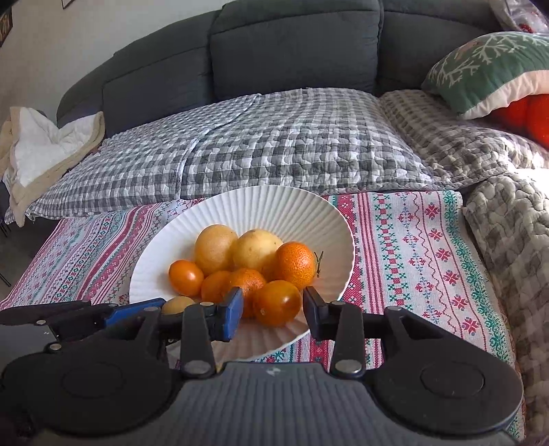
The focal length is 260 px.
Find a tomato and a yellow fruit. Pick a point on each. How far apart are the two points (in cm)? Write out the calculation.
Tomato: pixel (277, 302), depth ~ 15.8 cm
Yellow fruit: pixel (214, 242), depth ~ 22.8 cm
Offset across the image ~ 6.6 cm
Depth offset = 22.8 - 15.8 = 7.0 cm
Straight-line distance = sqrt(offset across the image**2 + depth offset**2) = sqrt(6.6**2 + 7.0**2) = 9.6 cm
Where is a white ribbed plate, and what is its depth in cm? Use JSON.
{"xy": [294, 214], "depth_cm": 26.4}
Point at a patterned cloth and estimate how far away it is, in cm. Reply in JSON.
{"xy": [416, 260], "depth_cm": 21.4}
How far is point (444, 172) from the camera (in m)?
0.259
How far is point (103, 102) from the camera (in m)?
0.876
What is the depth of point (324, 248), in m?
0.220
